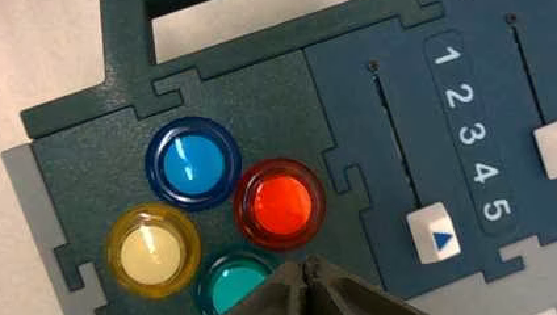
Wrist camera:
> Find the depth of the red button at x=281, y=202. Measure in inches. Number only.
8
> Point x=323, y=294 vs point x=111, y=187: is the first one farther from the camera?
nope
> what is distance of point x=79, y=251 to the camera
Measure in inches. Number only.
8
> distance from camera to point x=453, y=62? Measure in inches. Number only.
8
